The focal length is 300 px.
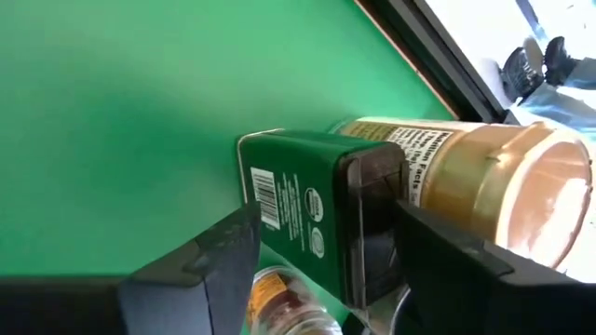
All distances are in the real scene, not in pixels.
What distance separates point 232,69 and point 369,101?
0.09 metres

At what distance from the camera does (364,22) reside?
180 millimetres

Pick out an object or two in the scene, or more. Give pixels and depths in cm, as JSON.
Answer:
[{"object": "green tin", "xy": [307, 209], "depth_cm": 11.3}]

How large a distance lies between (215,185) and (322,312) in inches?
3.31

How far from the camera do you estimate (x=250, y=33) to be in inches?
6.03

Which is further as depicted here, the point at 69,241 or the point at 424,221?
the point at 69,241

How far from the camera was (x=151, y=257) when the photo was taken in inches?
6.03

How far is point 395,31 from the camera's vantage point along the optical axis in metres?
0.19

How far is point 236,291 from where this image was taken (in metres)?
0.08

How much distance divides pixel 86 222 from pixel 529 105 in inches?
12.20

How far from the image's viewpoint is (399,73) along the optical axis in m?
0.20

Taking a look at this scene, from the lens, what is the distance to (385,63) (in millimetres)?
191

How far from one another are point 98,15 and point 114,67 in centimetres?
2.1

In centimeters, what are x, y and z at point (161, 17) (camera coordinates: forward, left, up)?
(13.6, 6.2, 6.8)

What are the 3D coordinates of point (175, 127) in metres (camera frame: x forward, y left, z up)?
(0.147, 0.060, 0.020)

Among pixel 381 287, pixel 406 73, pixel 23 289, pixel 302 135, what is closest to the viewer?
pixel 23 289

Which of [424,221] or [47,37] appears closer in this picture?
[424,221]

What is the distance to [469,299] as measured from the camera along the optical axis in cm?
6.5
